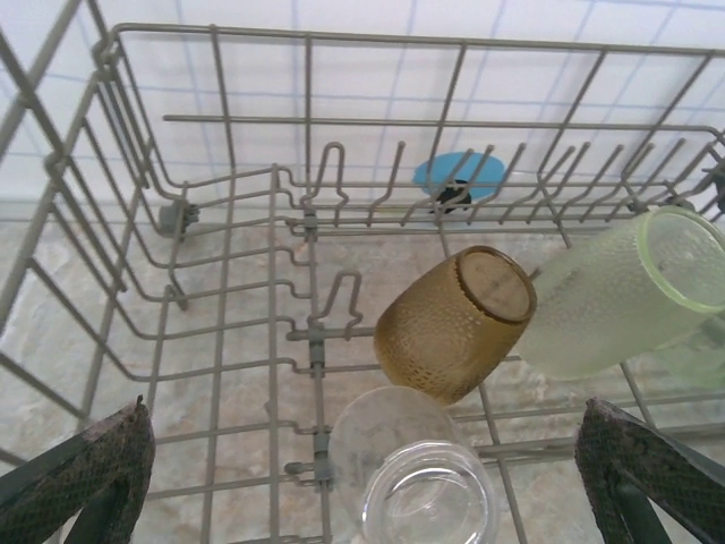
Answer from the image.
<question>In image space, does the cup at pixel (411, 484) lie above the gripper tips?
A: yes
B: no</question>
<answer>B: no</answer>
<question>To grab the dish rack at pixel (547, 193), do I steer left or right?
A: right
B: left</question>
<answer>A: right</answer>
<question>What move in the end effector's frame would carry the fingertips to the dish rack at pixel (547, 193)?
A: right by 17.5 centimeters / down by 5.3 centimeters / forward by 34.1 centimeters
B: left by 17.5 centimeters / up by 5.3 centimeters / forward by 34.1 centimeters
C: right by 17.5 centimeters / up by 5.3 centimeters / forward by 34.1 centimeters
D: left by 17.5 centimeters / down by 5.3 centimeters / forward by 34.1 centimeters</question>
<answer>A: right by 17.5 centimeters / down by 5.3 centimeters / forward by 34.1 centimeters</answer>
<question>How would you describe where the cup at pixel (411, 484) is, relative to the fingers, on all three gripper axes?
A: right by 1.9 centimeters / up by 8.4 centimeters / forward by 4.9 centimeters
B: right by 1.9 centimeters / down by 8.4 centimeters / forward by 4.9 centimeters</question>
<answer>B: right by 1.9 centimeters / down by 8.4 centimeters / forward by 4.9 centimeters</answer>
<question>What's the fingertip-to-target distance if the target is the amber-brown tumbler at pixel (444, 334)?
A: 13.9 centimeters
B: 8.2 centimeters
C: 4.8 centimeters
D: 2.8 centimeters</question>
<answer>A: 13.9 centimeters</answer>
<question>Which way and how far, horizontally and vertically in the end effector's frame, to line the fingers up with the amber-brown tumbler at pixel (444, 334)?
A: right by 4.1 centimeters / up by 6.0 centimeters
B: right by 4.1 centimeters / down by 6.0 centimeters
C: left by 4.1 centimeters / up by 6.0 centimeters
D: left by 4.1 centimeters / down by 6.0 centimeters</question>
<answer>B: right by 4.1 centimeters / down by 6.0 centimeters</answer>
